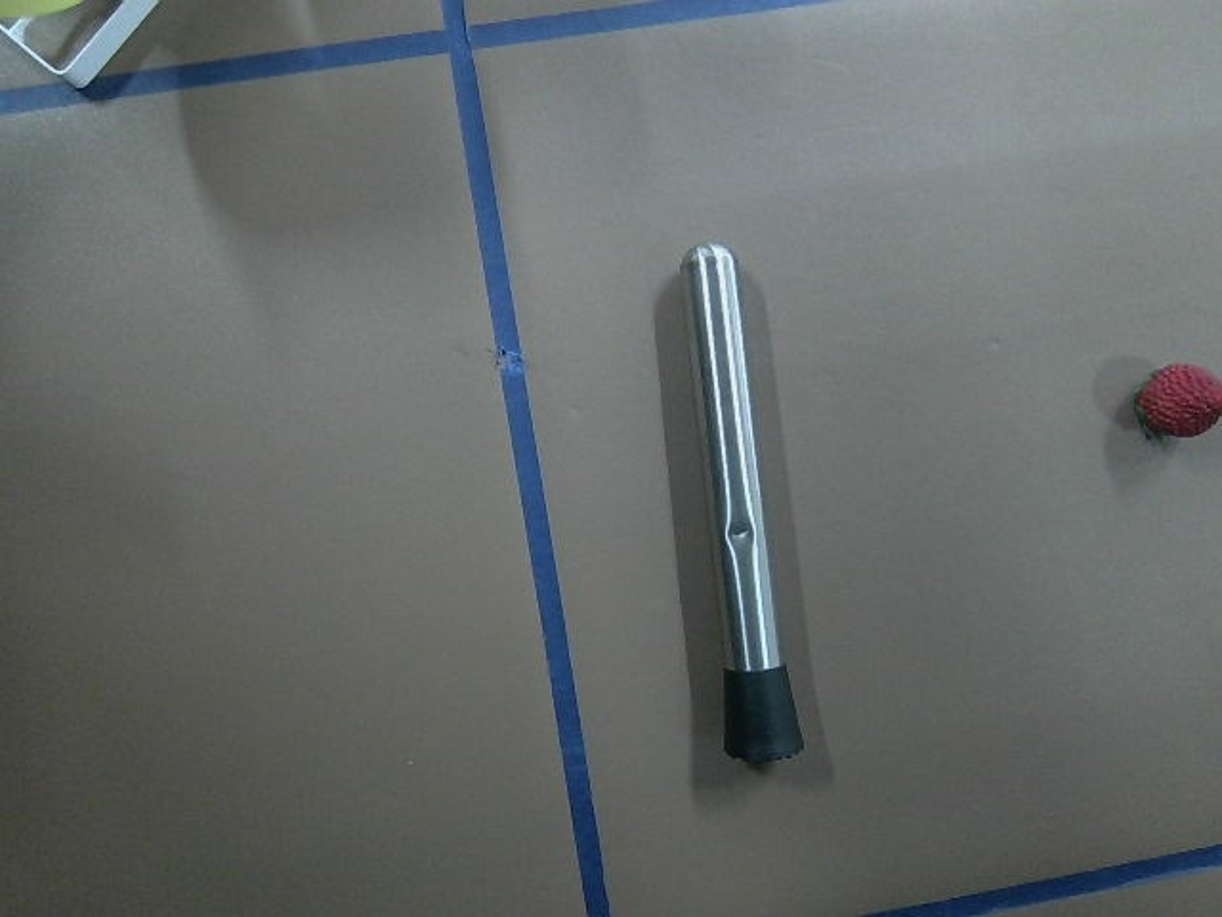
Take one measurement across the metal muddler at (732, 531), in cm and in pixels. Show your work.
True size ≈ 20.6 cm
Edges: (693, 248), (765, 759)
Apparent size = √((765 - 693)² + (759 - 248)²) = 516 px
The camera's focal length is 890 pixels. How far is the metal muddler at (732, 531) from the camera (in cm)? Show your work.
Distance from the camera = focal length × true size / apparent size = 890 × 20.6 / 516 = 35.5 cm
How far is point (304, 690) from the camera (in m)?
0.364
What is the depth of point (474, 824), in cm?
36.9
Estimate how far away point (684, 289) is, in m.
0.365
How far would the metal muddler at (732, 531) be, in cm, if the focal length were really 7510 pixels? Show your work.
Distance from the camera = focal length × true size / apparent size = 7510 × 20.6 / 516 = 299.8 cm
